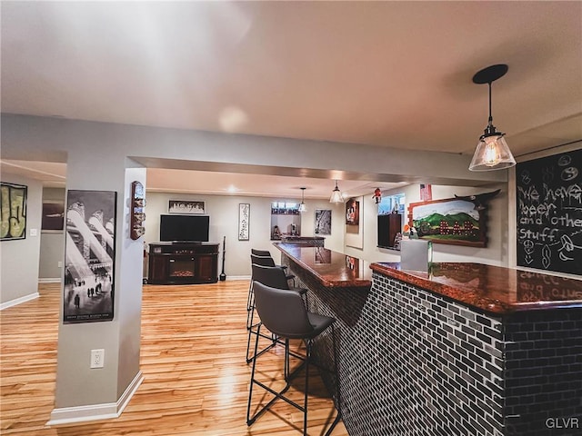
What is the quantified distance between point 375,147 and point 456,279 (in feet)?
5.77

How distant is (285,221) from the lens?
7309mm

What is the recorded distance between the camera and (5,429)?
183 centimetres

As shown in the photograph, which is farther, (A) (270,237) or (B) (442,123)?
(A) (270,237)

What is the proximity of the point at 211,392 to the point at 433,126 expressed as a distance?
2.90m

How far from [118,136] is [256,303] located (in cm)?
170

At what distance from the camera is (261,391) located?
2268mm

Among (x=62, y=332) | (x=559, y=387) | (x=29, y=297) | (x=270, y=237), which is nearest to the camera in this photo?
(x=559, y=387)

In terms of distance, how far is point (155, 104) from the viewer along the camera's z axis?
1.76 meters

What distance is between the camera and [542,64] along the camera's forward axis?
127 centimetres

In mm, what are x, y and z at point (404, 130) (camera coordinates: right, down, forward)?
(955, -741, 2193)

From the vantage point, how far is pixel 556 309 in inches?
32.3

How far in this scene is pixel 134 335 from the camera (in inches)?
88.0

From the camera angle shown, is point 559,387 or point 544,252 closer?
point 559,387

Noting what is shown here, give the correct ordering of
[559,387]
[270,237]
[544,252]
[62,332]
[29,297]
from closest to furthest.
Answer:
[559,387], [62,332], [544,252], [29,297], [270,237]

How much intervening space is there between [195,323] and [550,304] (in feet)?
13.0

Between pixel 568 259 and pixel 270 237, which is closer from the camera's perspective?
pixel 568 259

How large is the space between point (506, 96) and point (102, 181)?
2.84 metres

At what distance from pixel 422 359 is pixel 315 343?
183 cm

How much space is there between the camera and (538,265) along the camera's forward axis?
2.47 metres

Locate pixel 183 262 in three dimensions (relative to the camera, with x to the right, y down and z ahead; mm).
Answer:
(-2625, 1075, 6332)

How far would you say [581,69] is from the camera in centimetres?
132

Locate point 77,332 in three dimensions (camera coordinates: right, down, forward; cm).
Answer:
(-159, 86, 194)
